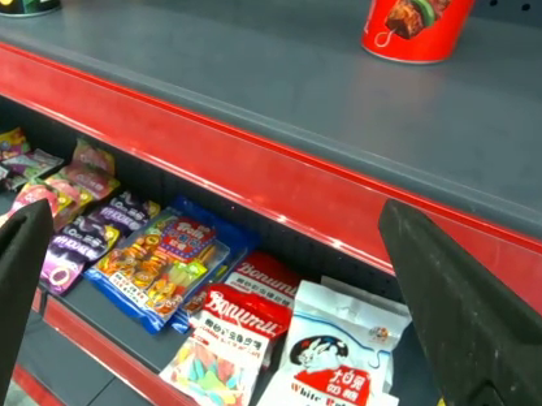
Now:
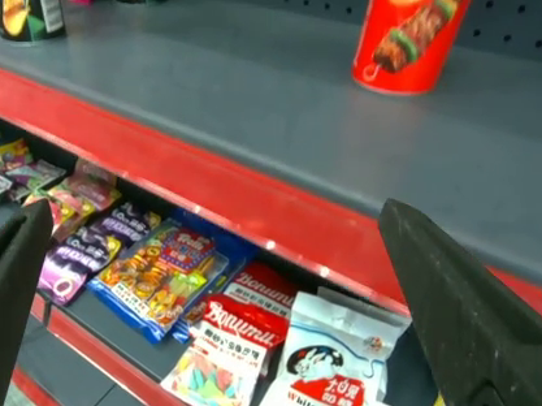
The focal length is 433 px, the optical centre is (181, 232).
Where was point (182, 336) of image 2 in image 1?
[182, 326]
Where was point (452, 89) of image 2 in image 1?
[469, 58]
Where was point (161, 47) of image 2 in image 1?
[161, 18]
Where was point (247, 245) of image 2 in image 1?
[249, 233]
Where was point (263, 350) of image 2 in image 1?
[265, 340]
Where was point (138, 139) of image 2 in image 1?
[135, 107]
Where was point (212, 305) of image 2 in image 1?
[213, 294]
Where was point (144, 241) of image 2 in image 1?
[143, 230]
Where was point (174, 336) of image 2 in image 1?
[174, 326]
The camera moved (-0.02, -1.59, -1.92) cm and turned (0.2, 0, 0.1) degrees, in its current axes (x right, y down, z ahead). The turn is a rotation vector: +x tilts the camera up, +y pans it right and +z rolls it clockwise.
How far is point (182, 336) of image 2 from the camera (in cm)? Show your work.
In image 1: (182, 326)
Lens distortion: small
Corrected for the turn = (182, 326) rotated by (-0.2, 0, -0.1) degrees = (182, 328)
Disparity in y = 328 − 336 = -8 px, too small to triangulate
Depth by eye ≈ 64.3 cm
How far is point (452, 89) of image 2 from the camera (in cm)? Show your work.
In image 1: (469, 58)
Lens distortion: small
Corrected for the turn = (469, 58) rotated by (-0.2, 0, -0.1) degrees = (468, 59)
Disparity in y = 59 − 89 = -30 px
Pixels from centre = 59 − 232 = -173 px
Depth = (focal length × move down − pixels from centre × move ahead) / disparity = (433 × (-1.59) − (-173) × (-1.92)) / (-30) = (-688.47 − 332.16) / (-30) = -1020.63 / (-30) = 34.0 cm
